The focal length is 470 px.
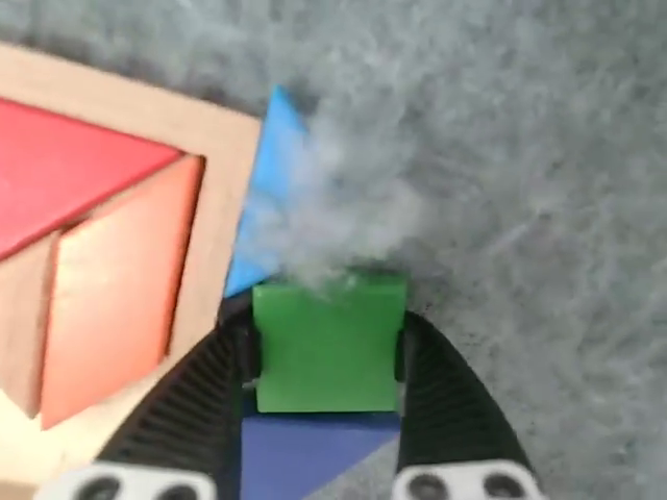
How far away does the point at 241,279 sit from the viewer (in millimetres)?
110

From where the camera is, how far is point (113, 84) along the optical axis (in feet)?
0.31

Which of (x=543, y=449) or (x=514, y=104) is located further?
(x=543, y=449)

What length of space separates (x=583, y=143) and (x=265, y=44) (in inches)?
2.93

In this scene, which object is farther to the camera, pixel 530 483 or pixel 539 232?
pixel 539 232

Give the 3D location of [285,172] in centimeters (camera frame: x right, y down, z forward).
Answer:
(-0.9, -1.6, 10.3)

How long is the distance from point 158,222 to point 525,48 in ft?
0.29

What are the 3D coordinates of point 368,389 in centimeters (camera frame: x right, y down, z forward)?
(1.0, 3.6, 11.8)

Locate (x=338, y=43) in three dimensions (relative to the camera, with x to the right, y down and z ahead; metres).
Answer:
(0.002, -0.042, 0.100)

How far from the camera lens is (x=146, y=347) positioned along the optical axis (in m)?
0.11

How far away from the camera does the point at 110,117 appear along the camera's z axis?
0.314ft

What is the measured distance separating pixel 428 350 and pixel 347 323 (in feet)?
0.06

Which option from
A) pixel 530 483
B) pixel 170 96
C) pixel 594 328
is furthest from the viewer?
pixel 594 328

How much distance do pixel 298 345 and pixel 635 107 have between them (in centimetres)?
9.4

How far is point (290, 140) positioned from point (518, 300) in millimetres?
70

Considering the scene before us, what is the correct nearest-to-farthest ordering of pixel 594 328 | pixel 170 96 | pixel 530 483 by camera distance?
pixel 530 483 < pixel 170 96 < pixel 594 328

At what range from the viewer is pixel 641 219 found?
0.12m

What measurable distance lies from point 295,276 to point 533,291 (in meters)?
0.06

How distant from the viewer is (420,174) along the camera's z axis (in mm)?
109

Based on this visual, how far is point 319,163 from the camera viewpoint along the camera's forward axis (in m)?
0.11

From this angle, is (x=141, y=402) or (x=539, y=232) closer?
(x=141, y=402)

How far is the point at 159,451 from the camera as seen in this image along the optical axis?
81 millimetres

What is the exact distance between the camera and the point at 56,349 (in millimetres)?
110
